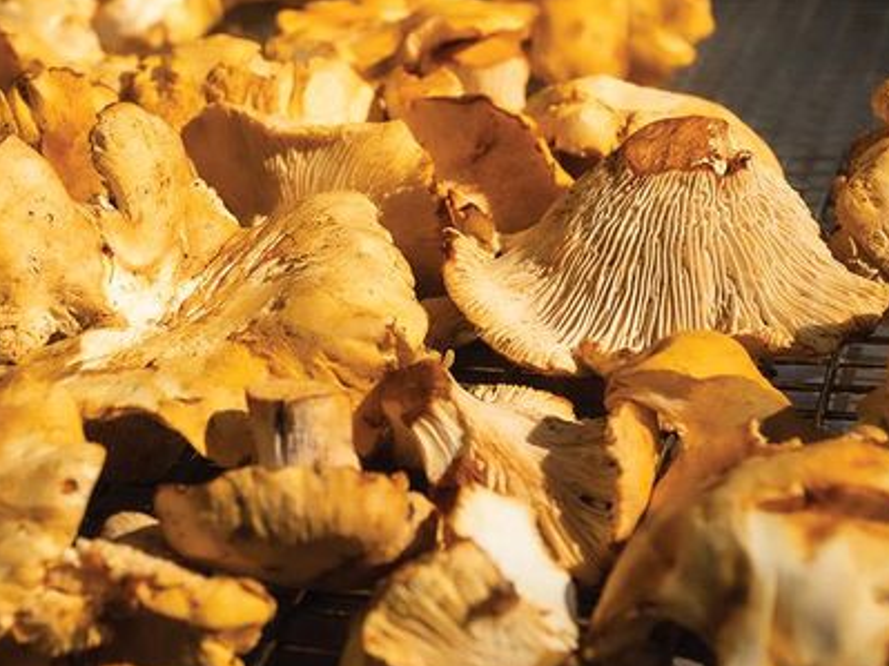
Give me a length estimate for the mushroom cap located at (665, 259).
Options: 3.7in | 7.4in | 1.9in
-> 3.7in
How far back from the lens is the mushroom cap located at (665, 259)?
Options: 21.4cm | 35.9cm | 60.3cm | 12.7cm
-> 60.3cm
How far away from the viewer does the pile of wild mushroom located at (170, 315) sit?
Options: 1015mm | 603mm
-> 603mm
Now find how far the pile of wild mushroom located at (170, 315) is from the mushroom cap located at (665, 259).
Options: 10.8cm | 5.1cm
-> 10.8cm
